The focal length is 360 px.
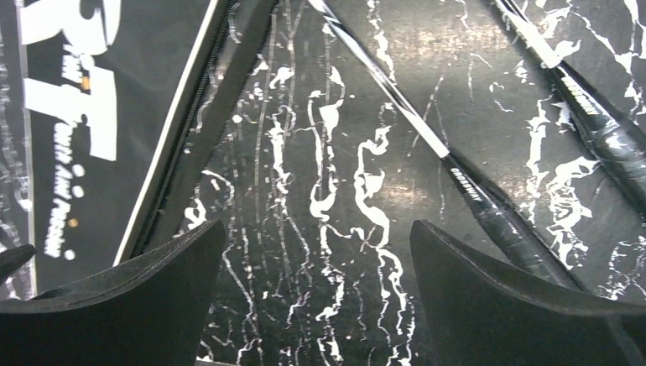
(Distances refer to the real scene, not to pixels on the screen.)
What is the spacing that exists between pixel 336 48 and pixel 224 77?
96 millimetres

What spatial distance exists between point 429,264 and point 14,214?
489mm

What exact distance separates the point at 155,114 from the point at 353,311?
0.800ft

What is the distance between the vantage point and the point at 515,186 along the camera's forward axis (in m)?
0.257

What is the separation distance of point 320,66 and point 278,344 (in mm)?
264

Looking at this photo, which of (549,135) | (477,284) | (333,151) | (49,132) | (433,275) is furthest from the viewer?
(49,132)

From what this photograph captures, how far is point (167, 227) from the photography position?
355mm

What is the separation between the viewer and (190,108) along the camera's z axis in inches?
12.17

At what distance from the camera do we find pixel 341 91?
272 mm

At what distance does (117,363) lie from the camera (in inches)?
2.87

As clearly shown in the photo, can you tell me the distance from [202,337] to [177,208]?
146 millimetres

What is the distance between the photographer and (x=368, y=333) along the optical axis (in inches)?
12.77

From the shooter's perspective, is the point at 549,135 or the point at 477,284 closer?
the point at 477,284

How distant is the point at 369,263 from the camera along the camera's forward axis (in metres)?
0.305

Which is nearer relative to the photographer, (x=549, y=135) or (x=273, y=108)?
(x=549, y=135)

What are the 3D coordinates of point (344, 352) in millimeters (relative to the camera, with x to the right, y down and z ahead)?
(20, 158, 337)

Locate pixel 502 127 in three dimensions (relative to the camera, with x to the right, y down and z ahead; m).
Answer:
(0.124, -0.038, 0.249)

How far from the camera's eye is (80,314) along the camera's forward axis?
61 millimetres

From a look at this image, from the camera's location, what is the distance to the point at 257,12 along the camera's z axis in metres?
0.273

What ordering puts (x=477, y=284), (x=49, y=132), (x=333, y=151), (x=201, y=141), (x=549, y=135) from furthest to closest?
1. (x=49, y=132)
2. (x=201, y=141)
3. (x=333, y=151)
4. (x=549, y=135)
5. (x=477, y=284)

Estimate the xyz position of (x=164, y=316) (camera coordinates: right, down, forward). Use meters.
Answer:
(-0.042, 0.035, 0.095)

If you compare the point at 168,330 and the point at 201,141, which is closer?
the point at 168,330

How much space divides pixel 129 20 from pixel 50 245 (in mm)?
258
